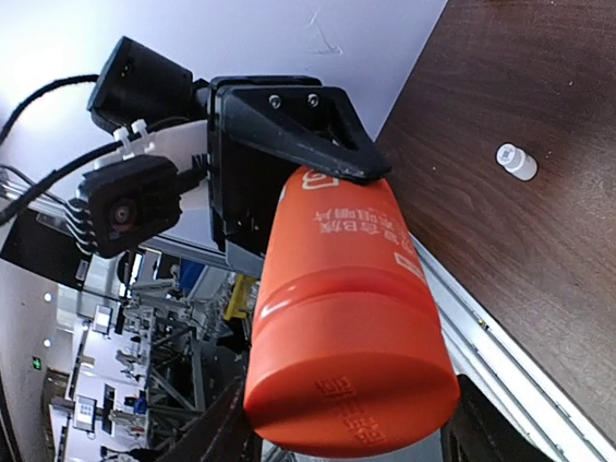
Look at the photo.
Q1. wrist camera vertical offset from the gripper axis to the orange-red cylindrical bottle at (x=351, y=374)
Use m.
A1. Up by 0.030 m.

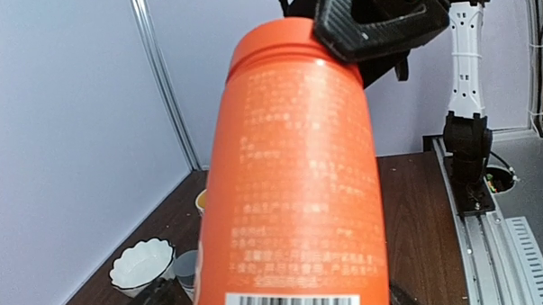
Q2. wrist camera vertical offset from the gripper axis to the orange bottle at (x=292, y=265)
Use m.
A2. Up by 0.039 m.

